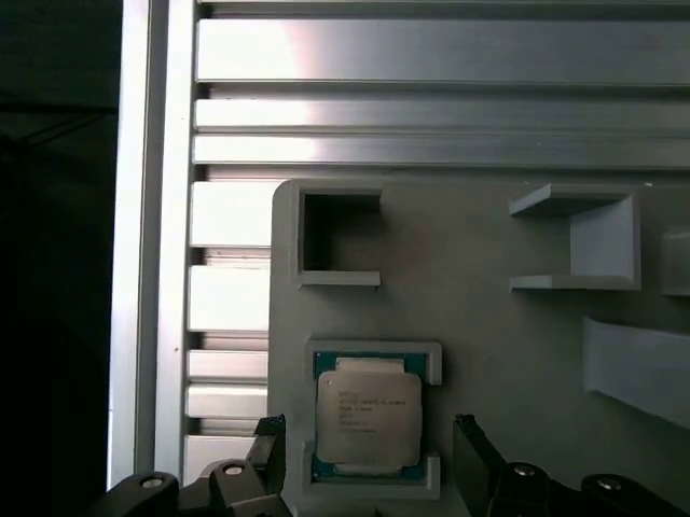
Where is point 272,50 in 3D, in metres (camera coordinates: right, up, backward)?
(-0.034, 0.102, -0.204)

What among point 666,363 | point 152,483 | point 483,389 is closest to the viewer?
point 152,483

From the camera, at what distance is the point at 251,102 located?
0.204 meters

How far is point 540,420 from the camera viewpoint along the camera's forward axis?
0.618 feet

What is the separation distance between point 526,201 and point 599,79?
82mm

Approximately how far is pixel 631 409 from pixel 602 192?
10.3cm

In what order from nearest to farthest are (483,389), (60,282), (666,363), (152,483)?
(152,483) → (666,363) → (483,389) → (60,282)

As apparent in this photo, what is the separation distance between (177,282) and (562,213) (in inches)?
6.94

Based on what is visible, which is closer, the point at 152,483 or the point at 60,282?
the point at 152,483

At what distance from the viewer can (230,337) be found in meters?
0.202

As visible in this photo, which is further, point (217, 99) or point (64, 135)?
point (64, 135)

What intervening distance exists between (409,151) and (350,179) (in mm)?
31

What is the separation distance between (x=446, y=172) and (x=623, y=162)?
0.083 m

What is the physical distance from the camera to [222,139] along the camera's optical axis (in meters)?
0.204

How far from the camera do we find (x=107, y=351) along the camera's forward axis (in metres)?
1.047

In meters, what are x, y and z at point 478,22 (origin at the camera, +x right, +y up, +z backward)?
(0.065, 0.115, -0.203)

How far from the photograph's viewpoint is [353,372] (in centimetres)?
17.7

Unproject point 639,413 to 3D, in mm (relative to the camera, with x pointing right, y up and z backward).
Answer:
(132, -67, -188)

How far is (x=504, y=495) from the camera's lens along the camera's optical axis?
9.4cm

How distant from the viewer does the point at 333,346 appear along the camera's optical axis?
18.1 centimetres

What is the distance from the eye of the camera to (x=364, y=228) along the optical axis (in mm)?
194

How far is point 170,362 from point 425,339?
118 mm
